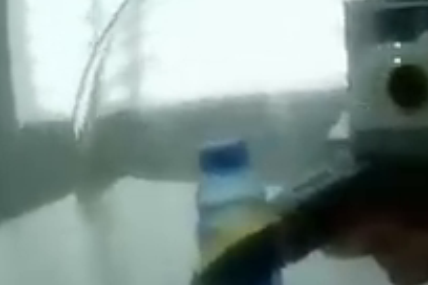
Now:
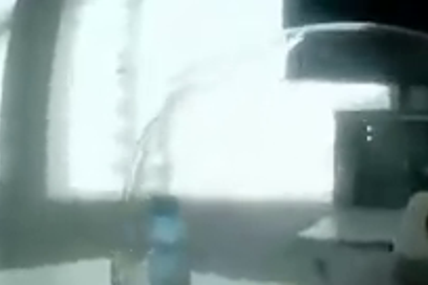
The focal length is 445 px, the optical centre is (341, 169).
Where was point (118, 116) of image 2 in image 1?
[85, 24]
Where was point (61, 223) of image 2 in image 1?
[39, 148]
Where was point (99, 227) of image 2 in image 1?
[81, 145]
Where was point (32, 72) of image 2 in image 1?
out of view
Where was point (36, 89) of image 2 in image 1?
out of view
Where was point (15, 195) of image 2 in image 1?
out of view
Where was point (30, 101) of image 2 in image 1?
out of view
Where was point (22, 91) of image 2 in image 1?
out of view
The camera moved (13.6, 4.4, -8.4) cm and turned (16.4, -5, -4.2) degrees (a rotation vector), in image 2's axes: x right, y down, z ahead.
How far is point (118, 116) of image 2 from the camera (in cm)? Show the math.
In image 1: (85, 24)
Lens distortion: too large to triangulate
Estimated depth ≈ 176.8 cm
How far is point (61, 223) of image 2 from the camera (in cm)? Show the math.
In image 1: (39, 148)
Lens distortion: too large to triangulate
Estimated depth ≈ 186.0 cm
